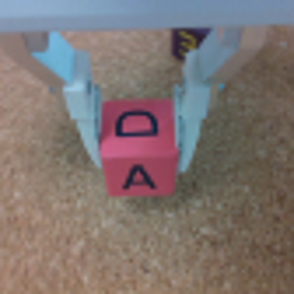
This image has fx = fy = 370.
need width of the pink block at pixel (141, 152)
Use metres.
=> 0.034 metres
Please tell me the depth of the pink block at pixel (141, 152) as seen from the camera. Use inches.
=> 6.6 inches
